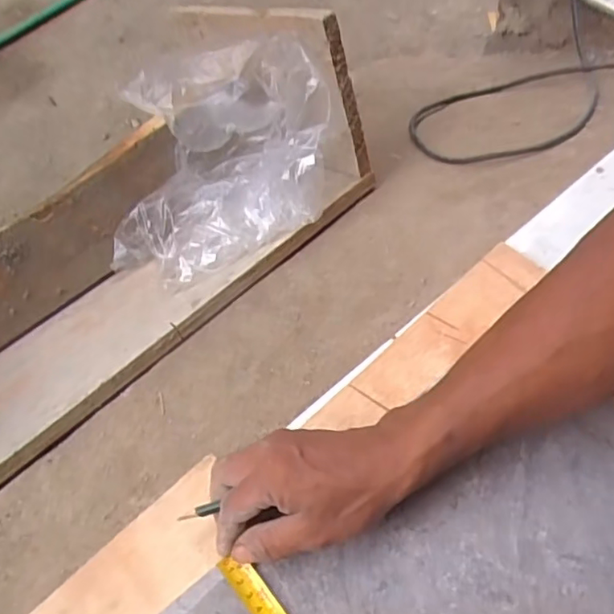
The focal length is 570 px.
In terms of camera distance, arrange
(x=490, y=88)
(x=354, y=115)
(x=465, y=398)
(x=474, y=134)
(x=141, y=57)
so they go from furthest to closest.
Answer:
(x=141, y=57) → (x=490, y=88) → (x=474, y=134) → (x=354, y=115) → (x=465, y=398)

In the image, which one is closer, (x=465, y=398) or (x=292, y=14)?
(x=465, y=398)

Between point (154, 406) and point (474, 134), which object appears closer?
point (154, 406)

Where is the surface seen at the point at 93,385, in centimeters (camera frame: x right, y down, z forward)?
(-19.9, 7.3, 53.6)

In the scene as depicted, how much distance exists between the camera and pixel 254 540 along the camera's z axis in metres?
0.356

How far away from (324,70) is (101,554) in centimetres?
46.9

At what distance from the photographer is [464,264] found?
534 mm

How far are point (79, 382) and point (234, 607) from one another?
10.96 inches

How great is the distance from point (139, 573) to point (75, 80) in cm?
95.4

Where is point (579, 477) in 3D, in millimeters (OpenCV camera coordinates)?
(188, 117, 395)

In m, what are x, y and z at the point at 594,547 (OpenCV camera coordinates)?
(0.186, 0.156, 0.373)

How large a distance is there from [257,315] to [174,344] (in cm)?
8.6

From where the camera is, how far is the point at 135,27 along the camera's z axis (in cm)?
109.4

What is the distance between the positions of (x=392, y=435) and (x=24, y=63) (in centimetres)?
107.6

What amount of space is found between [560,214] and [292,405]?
0.310 metres

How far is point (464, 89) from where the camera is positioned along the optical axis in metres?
0.780

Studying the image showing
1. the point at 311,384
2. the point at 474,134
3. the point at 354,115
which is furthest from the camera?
the point at 474,134

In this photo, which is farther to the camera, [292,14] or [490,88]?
[490,88]

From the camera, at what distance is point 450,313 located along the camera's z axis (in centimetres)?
47.2

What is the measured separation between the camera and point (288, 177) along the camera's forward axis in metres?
0.562

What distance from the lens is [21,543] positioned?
0.461m

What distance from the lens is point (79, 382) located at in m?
0.548

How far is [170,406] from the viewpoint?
1.688ft
